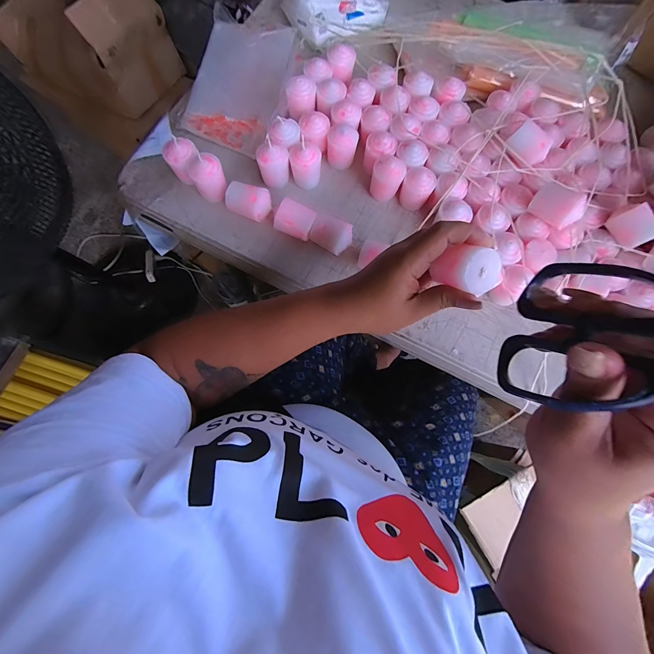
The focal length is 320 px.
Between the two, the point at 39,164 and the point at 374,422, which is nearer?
the point at 374,422

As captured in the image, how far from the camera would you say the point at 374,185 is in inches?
15.66

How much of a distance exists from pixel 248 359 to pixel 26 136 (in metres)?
0.585

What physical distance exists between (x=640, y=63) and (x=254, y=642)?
31.02 inches

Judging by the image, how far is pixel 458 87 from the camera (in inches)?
16.15

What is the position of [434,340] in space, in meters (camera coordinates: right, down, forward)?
(0.124, 0.016, 0.369)

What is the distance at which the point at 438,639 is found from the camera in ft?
0.513

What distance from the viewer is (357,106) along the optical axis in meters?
0.397

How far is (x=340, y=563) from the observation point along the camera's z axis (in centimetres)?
17.0

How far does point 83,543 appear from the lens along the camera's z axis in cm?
14.3

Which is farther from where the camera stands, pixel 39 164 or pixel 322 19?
pixel 39 164

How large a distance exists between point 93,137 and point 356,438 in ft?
4.921

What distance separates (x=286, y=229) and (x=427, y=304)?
19.4cm

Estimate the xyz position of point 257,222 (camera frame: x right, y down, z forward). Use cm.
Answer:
(-8.3, -12.6, 38.3)

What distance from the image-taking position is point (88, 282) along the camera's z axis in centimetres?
115.9

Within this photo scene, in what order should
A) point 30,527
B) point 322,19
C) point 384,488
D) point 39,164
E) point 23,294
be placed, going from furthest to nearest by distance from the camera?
point 23,294
point 39,164
point 322,19
point 384,488
point 30,527

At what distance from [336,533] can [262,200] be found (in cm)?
33.3

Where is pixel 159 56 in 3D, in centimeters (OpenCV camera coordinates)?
(-54.1, -87.5, 102.7)

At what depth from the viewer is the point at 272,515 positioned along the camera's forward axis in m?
0.191

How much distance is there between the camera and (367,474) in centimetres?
25.7

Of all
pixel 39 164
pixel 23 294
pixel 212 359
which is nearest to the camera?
pixel 212 359

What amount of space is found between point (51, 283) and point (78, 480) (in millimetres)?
1279
